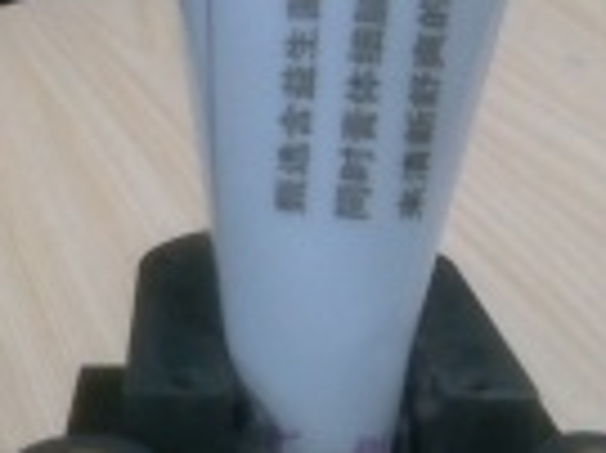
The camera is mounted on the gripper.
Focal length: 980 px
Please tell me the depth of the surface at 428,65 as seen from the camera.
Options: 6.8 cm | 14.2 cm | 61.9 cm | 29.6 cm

6.8 cm

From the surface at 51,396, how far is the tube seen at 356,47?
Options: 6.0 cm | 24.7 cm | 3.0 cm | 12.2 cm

24.7 cm

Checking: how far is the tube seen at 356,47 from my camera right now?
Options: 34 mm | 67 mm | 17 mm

67 mm

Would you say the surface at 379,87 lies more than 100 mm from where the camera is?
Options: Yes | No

No

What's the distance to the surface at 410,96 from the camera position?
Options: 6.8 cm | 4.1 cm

6.8 cm

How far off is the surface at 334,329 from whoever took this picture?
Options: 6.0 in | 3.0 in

3.0 in

